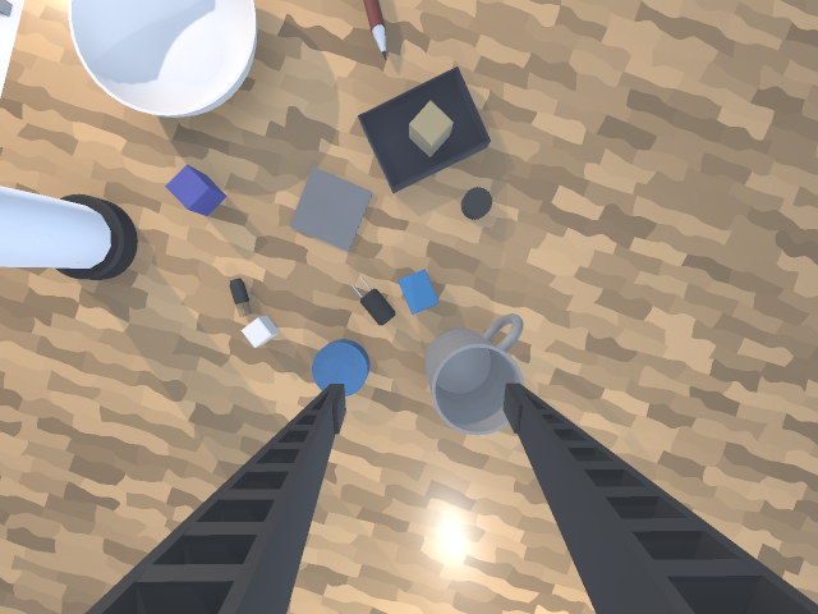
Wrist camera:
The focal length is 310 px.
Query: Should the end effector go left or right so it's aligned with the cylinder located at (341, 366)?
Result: left
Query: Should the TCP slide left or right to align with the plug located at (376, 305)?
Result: left
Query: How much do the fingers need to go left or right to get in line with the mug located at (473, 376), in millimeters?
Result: right by 68
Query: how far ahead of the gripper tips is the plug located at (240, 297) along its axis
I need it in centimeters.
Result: 19.1
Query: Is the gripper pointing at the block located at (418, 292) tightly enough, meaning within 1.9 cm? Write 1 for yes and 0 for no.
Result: 1
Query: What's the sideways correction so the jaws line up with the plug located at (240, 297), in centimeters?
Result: left by 19.1
